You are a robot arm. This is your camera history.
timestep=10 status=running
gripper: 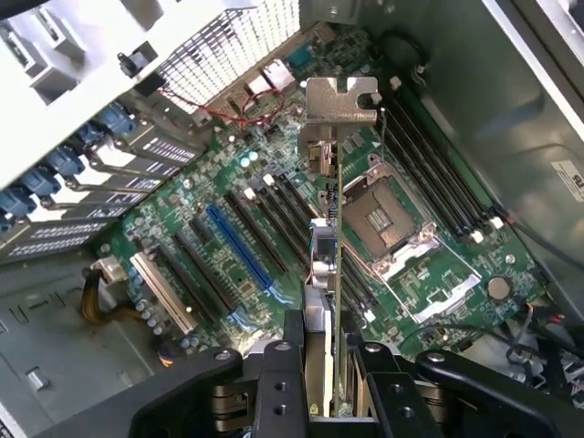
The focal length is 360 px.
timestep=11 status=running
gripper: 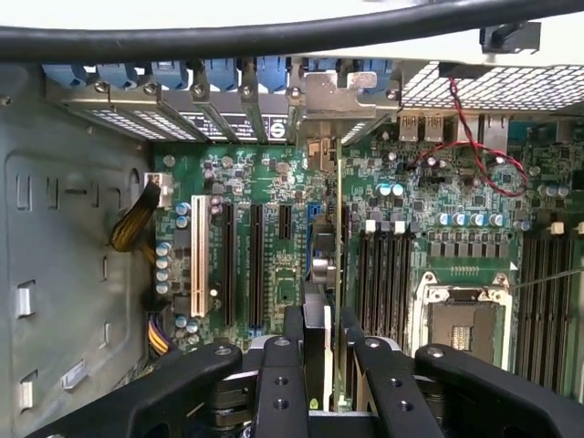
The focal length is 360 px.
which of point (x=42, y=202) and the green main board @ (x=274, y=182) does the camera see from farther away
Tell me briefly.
The green main board @ (x=274, y=182) is farther.

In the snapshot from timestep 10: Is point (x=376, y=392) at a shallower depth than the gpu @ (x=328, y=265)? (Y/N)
Y.

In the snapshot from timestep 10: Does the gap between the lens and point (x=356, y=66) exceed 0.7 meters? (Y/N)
N.

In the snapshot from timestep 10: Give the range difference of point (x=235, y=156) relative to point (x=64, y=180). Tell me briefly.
It's 0.10 meters farther away.

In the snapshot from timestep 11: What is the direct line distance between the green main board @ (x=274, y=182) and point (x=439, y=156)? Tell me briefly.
About 0.12 meters, straight-line.

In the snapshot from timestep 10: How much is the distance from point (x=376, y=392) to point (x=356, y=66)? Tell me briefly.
Around 0.30 meters.

